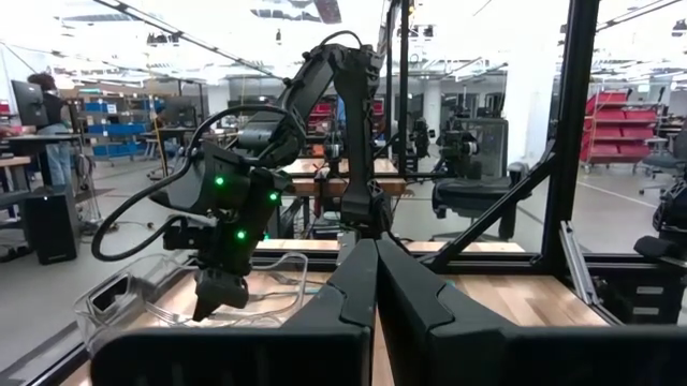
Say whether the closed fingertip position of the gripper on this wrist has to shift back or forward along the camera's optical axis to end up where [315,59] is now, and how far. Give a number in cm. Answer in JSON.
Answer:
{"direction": "forward", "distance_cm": 41.1}

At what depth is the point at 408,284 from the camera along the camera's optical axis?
74 mm

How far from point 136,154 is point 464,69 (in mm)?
5204

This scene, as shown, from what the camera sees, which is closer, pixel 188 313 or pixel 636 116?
pixel 188 313

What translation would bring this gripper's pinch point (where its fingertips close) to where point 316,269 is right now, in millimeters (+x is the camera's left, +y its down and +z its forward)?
(71, 133, 607)

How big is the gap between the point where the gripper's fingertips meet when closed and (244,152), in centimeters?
35.8

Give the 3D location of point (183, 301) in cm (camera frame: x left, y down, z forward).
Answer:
(28.0, 18.3, 59.4)

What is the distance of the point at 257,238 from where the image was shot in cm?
43.8

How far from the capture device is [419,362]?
65mm

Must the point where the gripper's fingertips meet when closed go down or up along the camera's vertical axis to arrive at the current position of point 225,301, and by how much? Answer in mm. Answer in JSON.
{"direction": "down", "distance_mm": 95}

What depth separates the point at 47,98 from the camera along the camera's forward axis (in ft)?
11.485

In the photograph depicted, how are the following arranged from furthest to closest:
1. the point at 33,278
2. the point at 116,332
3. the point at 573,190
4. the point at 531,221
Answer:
the point at 531,221 > the point at 33,278 > the point at 573,190 > the point at 116,332

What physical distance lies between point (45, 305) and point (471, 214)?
3028mm

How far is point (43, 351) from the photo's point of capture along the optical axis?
1.785 meters

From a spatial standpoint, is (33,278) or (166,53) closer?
(33,278)

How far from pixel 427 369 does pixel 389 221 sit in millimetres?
631

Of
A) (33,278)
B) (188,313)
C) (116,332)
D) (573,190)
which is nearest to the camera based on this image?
(116,332)

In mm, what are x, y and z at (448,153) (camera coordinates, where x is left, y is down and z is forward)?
(-545, -223, 1850)

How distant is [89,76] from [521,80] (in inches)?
235.31

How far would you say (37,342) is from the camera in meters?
1.850

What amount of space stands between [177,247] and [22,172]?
396.3cm

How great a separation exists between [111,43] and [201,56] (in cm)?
118.5

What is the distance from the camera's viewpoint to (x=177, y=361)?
3.5cm

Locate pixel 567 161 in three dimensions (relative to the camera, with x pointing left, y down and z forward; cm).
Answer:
(-40.4, -6.3, 62.8)

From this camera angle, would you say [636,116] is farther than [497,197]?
Yes

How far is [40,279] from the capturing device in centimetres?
258.4

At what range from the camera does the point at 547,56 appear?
14.397 ft
